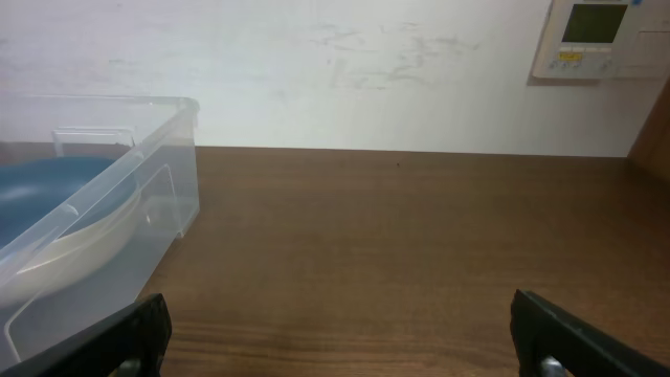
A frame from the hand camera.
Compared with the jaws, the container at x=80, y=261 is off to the left.
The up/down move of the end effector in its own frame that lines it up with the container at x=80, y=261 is 6.7 cm down.
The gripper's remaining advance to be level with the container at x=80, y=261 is 11.1 cm.
